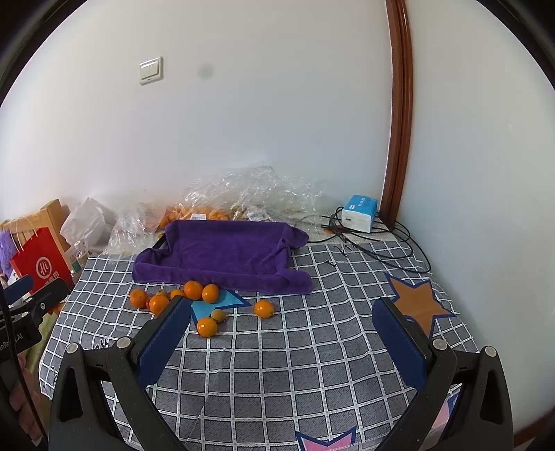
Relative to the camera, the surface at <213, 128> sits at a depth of 574 mm.
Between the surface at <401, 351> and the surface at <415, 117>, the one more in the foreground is the surface at <401, 351>.
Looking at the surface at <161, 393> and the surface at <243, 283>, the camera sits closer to the surface at <161, 393>.
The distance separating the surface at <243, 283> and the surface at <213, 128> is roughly 476 mm.
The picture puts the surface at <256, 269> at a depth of 451 mm.
